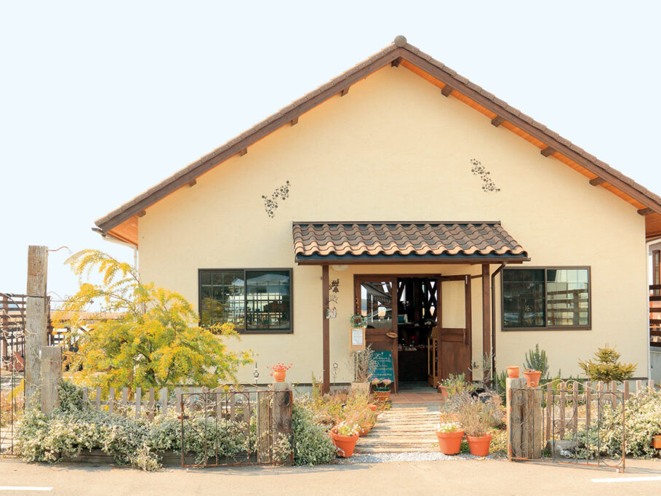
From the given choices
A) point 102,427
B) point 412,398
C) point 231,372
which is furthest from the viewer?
point 412,398

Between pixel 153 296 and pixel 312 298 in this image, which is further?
pixel 312 298

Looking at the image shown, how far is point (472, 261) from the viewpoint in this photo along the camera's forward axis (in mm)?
11022

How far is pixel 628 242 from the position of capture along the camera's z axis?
42.2 ft

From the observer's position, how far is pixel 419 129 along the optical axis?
12.6 metres

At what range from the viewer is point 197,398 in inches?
336

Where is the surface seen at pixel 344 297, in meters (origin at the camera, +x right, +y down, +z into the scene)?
(0.29, 1.04, 12.36)

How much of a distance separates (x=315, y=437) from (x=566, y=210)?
7765 mm

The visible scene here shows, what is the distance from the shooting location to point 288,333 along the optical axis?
1203cm

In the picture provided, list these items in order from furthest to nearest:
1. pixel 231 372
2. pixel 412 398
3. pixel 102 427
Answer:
pixel 412 398 → pixel 231 372 → pixel 102 427

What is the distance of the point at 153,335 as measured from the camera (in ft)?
29.2

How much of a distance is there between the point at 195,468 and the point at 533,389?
4.79 metres

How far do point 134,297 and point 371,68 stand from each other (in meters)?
6.34

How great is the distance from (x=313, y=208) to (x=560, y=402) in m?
6.10

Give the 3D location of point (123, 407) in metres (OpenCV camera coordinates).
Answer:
(-2.94, 2.27, 8.37)

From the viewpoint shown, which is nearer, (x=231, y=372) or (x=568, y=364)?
(x=231, y=372)

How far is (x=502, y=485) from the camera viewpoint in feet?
23.8

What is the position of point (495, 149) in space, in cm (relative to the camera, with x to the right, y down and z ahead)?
(354, -211, 1273)

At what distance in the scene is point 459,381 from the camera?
35.0 ft

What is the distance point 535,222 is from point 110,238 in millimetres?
9084

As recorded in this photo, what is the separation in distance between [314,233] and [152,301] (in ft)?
11.9

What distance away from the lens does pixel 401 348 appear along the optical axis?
13.9 m

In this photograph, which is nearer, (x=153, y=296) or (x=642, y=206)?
(x=153, y=296)
